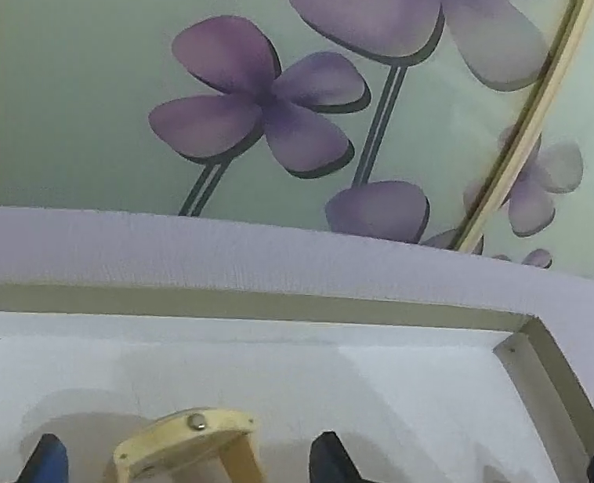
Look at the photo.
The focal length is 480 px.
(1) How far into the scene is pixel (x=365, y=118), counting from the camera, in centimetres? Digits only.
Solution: 64.6
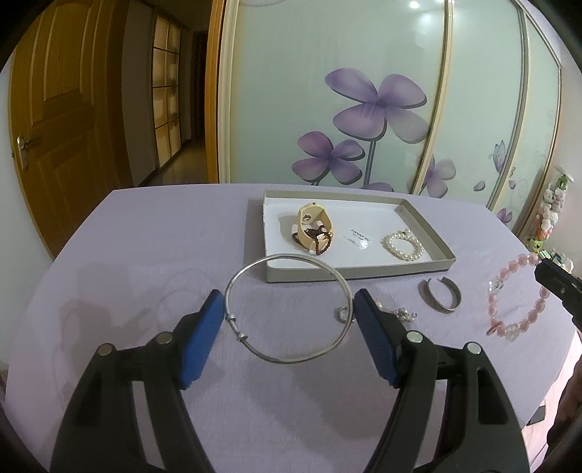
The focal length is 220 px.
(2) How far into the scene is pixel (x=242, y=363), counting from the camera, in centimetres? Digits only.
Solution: 17.9
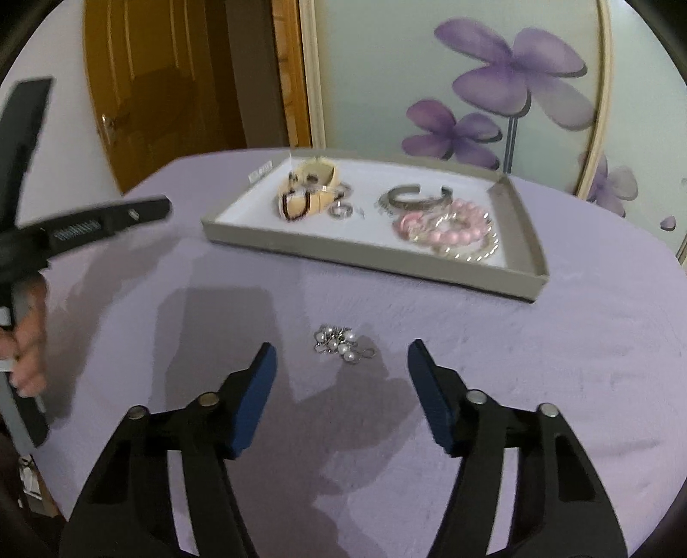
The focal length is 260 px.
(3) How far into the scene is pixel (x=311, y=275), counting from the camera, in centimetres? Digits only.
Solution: 19.7
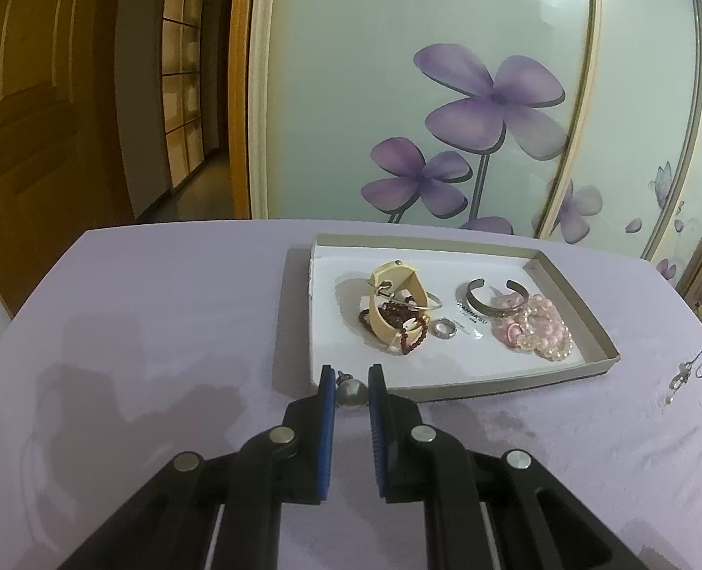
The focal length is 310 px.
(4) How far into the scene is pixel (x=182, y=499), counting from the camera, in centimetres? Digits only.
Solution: 4.9
